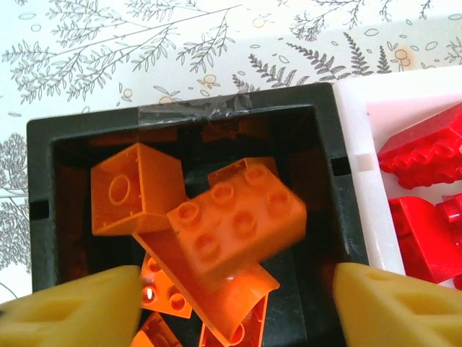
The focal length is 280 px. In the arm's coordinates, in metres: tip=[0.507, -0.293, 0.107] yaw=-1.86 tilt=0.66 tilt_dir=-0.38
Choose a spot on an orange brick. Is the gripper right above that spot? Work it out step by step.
Orange brick: pixel (234, 224)
Going straight down, the gripper lands at: (235, 268)
Offset right in the picture ≈ 0.000 m
Offset up in the picture ≈ 0.018 m
Picture right, in the arm's axes = (cos(yaw), sin(yaw)) = (cos(-1.86), sin(-1.86)) = (-0.285, -0.958)
Picture up, in the arm's axes = (-sin(yaw), cos(yaw)) = (0.958, -0.285)
Move = offset right · picture right + offset up · picture up = 0.000 · (-0.285, -0.958) + 0.018 · (0.958, -0.285) = (0.017, -0.005) m
New position = tip + move = (0.507, -0.293) + (0.017, -0.005) = (0.524, -0.298) m
Distance to move = √(0.017² + (-0.005)²) = 0.018 m
Lined up (within 0.02 m)? 0.018 < 0.02, so yes
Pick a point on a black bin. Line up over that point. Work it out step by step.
Black bin: pixel (42, 181)
Going straight down, the gripper lands at: (235, 268)
Offset right in the picture ≈ -0.071 m
Offset up in the picture ≈ 0.034 m
Picture right, in the arm's axes = (cos(yaw), sin(yaw)) = (cos(-1.86), sin(-1.86)) = (-0.285, -0.958)
Picture up, in the arm's axes = (-sin(yaw), cos(yaw)) = (0.958, -0.285)
Move = offset right · picture right + offset up · picture up = -0.071 · (-0.285, -0.958) + 0.034 · (0.958, -0.285) = (0.053, 0.058) m
New position = tip + move = (0.507, -0.293) + (0.053, 0.058) = (0.560, -0.235) m
Distance to move = √(0.053² + 0.058²) = 0.079 m
Already lined up (within 0.02 m)? 0.079 ≥ 0.02, so no
